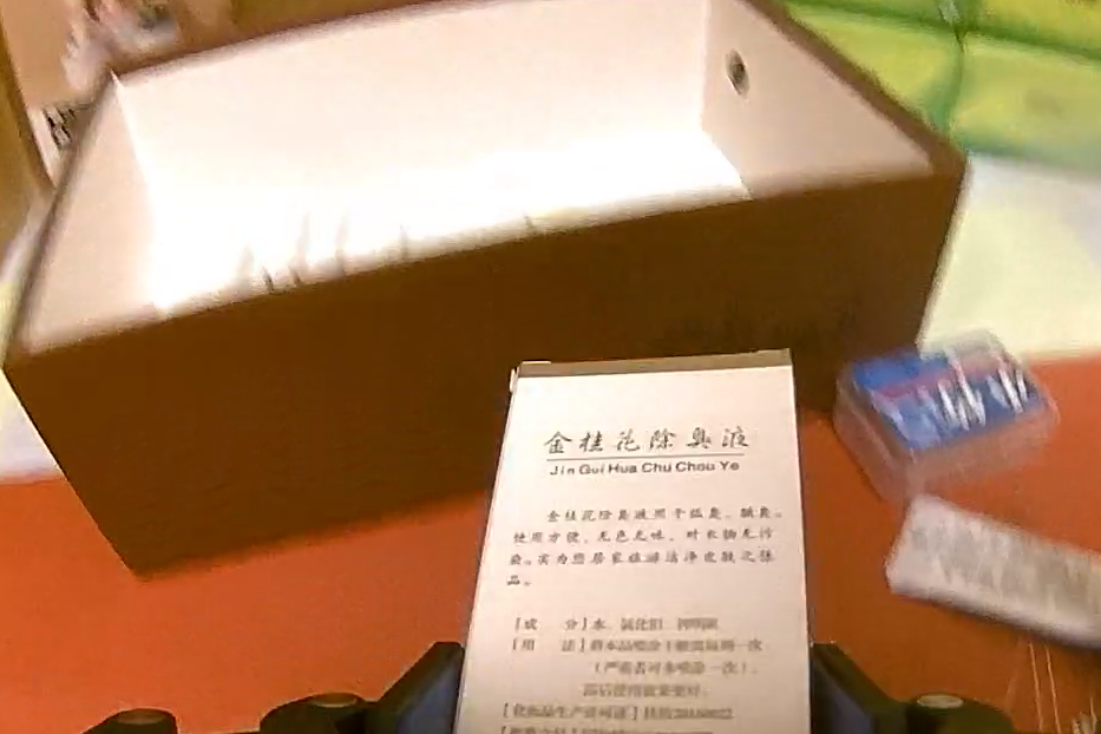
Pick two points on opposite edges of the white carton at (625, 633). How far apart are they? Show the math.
Real span ~ 5.5 cm
Edge pixels: (466, 638), (807, 628)
Span in the image = sqrt((807 - 466)**2 + (638 - 628)**2) = 341 px
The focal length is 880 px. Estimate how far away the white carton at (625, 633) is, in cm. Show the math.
Depth = focal length * real span / span in the image = 880 * 5.5 / 341 = 14.2 cm
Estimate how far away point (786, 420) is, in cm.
15.7
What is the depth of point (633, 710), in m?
0.130
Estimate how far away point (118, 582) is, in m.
0.304
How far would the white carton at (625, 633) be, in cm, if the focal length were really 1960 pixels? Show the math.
Depth = focal length * real span / span in the image = 1960 * 5.5 / 341 = 31.6 cm
